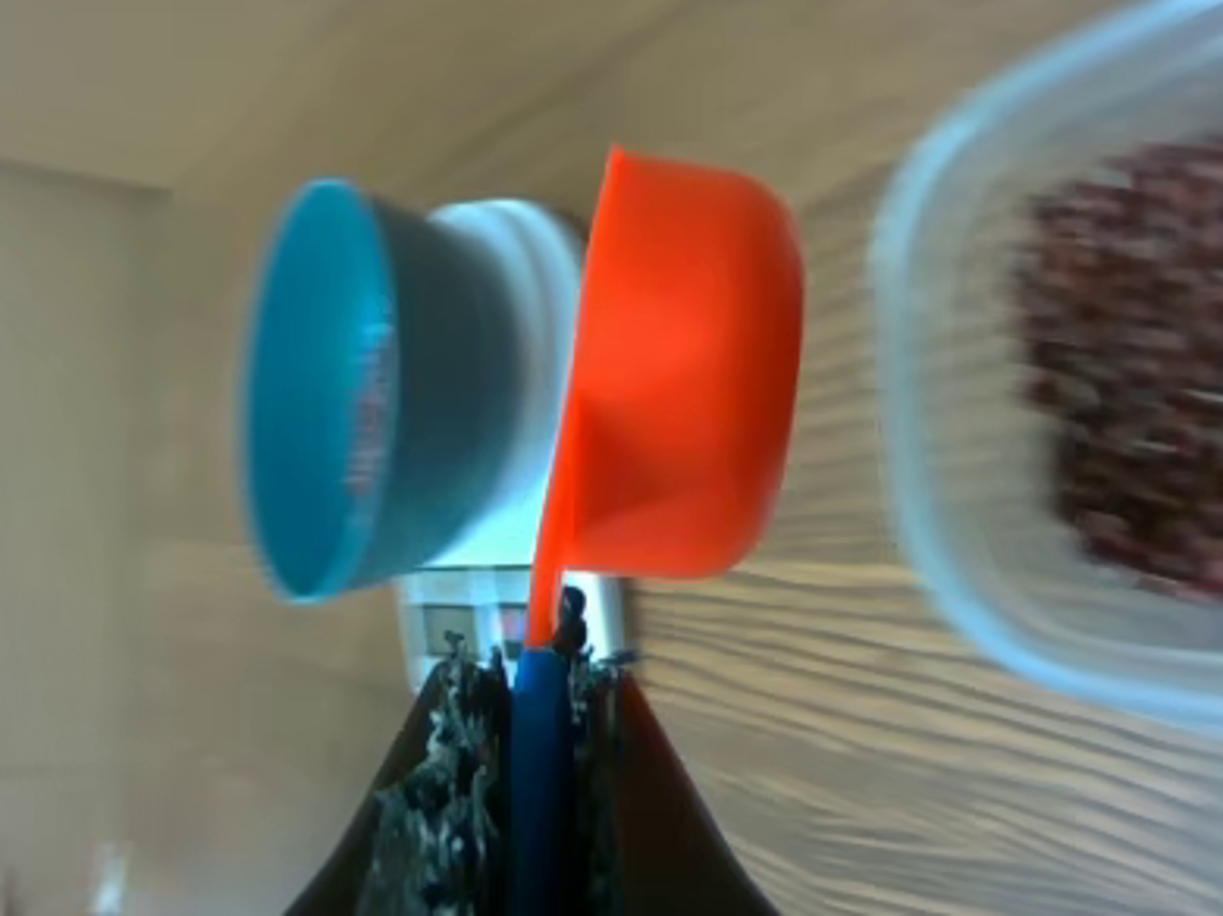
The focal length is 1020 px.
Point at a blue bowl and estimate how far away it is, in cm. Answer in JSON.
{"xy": [409, 378], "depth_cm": 34.1}
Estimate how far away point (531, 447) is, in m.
0.393
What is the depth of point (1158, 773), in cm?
22.7
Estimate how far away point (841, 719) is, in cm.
30.0
